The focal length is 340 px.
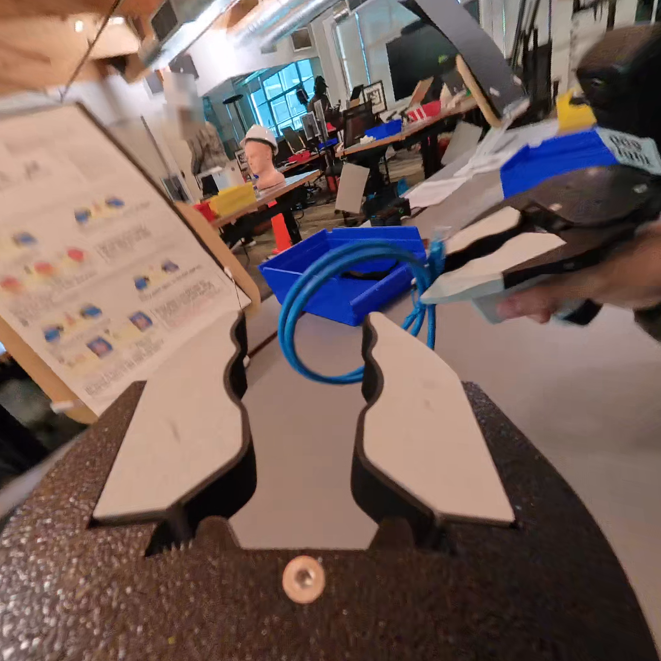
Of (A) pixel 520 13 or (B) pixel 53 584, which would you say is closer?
(B) pixel 53 584

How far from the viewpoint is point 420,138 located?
3.411 metres

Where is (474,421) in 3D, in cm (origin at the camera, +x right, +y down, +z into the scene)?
(3.3, 2.1, 8.2)

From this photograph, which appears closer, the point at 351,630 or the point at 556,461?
the point at 351,630

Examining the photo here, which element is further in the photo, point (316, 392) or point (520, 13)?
point (520, 13)

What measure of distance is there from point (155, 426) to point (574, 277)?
0.910ft

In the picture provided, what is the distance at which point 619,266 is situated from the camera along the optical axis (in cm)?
24.5

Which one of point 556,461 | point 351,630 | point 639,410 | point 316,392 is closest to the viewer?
point 351,630

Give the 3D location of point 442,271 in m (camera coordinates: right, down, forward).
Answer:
(0.081, -0.043, 0.263)

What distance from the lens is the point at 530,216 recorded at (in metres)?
0.268

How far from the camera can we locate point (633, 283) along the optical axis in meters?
0.249

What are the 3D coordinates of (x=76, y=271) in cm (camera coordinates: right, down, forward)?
(-35.5, -8.2, 45.7)

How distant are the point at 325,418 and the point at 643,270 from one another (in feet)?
1.087

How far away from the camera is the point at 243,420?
7.7 centimetres

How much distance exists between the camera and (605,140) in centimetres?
24.6

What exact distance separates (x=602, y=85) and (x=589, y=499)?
0.284 metres

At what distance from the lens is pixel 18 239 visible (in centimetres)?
43.3

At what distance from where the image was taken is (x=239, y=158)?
2.807 metres

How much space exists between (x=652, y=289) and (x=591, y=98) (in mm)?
130

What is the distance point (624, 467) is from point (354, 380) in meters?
0.232

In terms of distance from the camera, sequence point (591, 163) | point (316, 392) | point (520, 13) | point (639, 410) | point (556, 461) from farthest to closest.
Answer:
point (520, 13) > point (591, 163) > point (316, 392) > point (639, 410) > point (556, 461)

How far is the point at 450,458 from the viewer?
0.072 metres

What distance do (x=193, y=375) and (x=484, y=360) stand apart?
43.2cm
